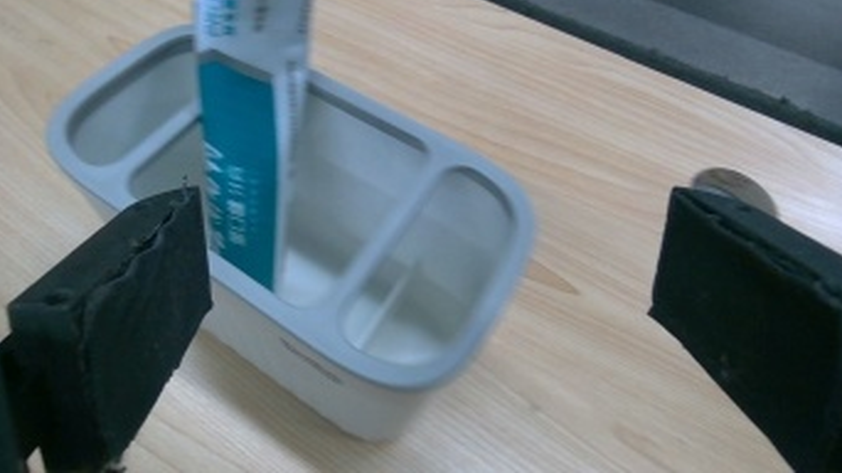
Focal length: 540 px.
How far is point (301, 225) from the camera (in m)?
0.246
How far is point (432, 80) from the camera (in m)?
0.347
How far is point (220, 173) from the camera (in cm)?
17.8
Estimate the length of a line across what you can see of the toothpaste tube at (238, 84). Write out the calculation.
True span ≈ 3.2 cm
Opposite edges: (199, 83), (303, 86)
Span in the image = √((303 − 199)² + (86 − 83)²) = 104 px
